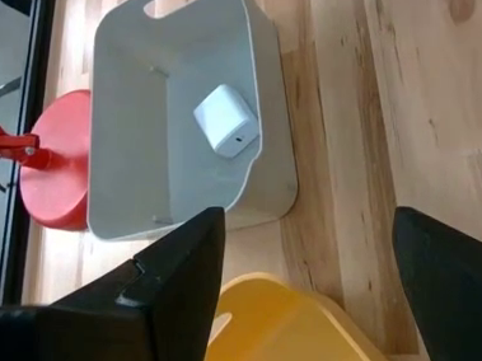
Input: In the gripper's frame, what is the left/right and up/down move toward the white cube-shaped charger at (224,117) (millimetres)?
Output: 55 mm to the left, 27 mm down
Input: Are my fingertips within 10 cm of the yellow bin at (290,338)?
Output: nope
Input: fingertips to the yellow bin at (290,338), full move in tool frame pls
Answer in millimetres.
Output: 3 mm to the left, 158 mm down, 126 mm forward
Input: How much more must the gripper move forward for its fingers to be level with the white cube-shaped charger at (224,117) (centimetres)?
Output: 22 cm
